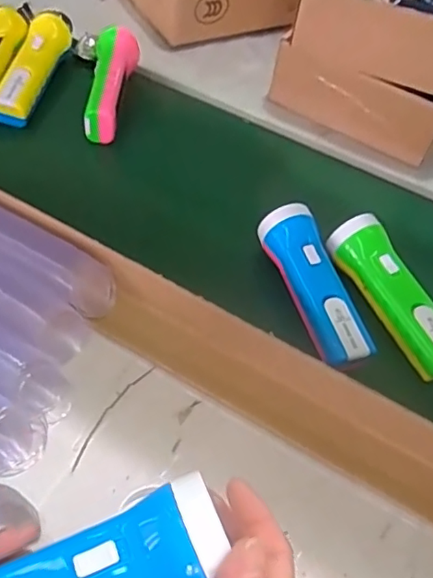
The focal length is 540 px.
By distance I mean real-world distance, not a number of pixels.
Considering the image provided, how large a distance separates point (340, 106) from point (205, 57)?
209mm

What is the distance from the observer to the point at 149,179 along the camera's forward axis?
733 mm

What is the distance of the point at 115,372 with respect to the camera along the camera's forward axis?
447 millimetres

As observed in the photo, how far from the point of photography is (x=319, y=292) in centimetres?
49.3

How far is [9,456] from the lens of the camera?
1.258 ft

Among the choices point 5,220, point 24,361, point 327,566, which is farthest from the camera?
point 5,220

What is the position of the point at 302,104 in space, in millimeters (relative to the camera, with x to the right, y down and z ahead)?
(97, -209, 686)

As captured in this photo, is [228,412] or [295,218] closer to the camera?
[228,412]

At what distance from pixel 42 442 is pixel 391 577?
0.905 ft

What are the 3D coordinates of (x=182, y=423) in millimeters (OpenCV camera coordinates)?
(-28, 110, 426)

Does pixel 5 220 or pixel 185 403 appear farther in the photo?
pixel 5 220

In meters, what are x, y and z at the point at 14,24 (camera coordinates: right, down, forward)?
(-0.248, -0.314, 0.696)

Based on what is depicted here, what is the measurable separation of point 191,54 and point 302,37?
18.8cm

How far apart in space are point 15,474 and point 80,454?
5.1cm

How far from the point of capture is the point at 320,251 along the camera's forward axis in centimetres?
51.2

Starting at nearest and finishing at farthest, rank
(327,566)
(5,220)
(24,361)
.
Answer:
(327,566)
(24,361)
(5,220)

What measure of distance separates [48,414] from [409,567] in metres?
0.292

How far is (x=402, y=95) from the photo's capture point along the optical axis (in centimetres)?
62.4

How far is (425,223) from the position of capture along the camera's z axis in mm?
644

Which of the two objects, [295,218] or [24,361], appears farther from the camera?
[295,218]

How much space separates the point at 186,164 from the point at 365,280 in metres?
0.319

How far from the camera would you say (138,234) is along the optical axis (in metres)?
0.731

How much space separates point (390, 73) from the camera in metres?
0.616
